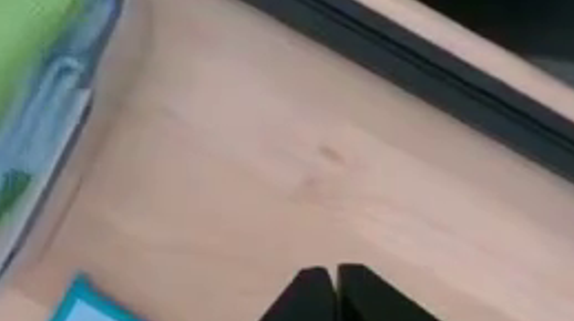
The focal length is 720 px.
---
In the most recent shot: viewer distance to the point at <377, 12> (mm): 294
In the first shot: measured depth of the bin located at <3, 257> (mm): 309
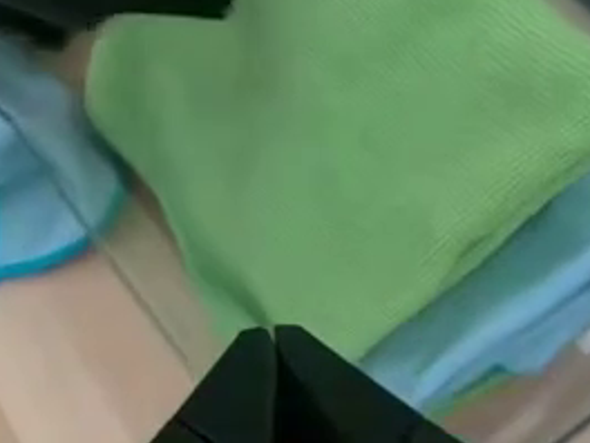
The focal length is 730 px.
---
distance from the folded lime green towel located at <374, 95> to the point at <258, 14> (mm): 54
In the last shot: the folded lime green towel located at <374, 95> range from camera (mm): 239
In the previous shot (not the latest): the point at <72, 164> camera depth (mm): 306
